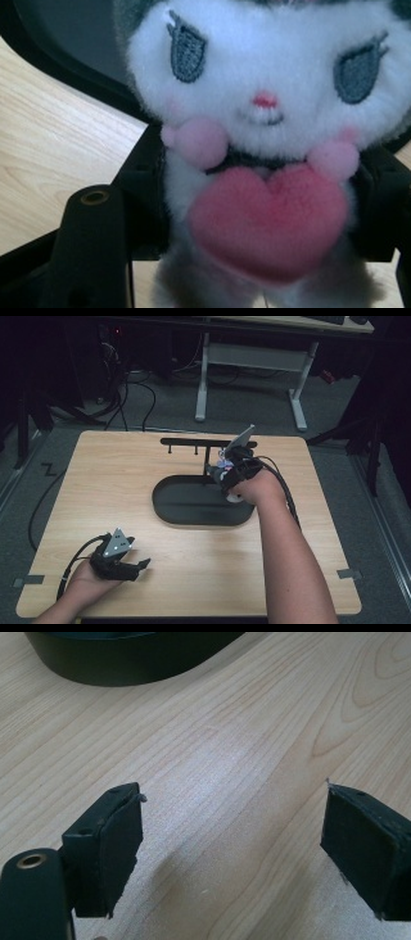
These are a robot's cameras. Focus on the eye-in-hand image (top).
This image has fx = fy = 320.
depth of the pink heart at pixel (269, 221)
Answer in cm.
6.6 centimeters.
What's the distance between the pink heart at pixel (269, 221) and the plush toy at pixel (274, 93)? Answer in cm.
2.6 centimeters.
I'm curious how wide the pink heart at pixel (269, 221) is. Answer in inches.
1.1 inches.
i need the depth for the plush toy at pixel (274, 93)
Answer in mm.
64 millimeters.
